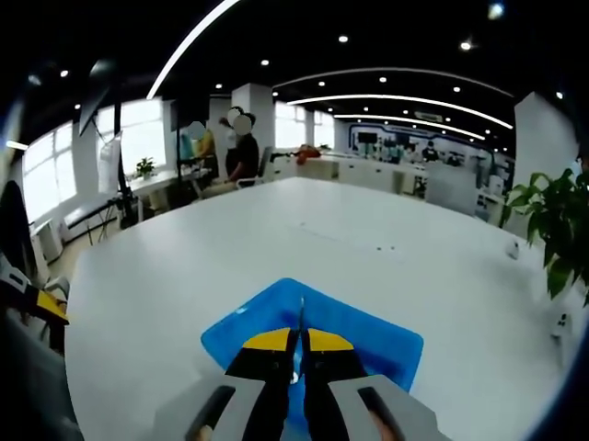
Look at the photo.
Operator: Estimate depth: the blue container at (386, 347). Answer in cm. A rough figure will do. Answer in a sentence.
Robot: The distance from the camera to the blue container at (386, 347) is 15 centimetres.
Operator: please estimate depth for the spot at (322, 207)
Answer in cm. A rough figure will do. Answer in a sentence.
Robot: The camera sees the spot at (322, 207) at a depth of 62 centimetres.
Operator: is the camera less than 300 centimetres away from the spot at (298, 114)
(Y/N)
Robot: N
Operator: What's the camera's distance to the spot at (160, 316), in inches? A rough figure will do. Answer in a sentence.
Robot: From the lens, the spot at (160, 316) is about 8 inches away.
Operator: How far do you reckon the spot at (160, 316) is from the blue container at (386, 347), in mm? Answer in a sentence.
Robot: Measured point to point, the spot at (160, 316) and the blue container at (386, 347) are 285 millimetres apart.
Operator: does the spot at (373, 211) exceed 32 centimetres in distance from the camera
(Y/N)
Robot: Y
